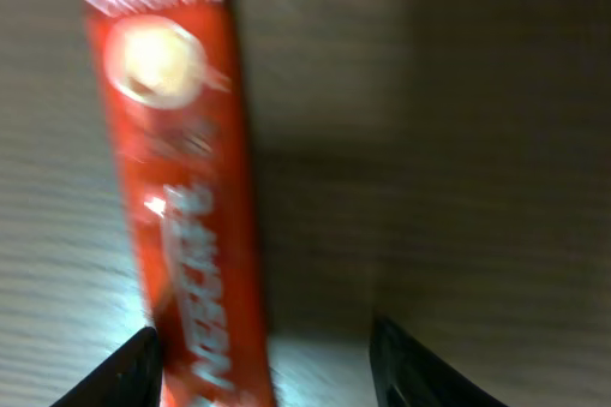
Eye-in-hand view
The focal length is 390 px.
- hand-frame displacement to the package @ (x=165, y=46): 1in to the left; 3in up; 1in forward
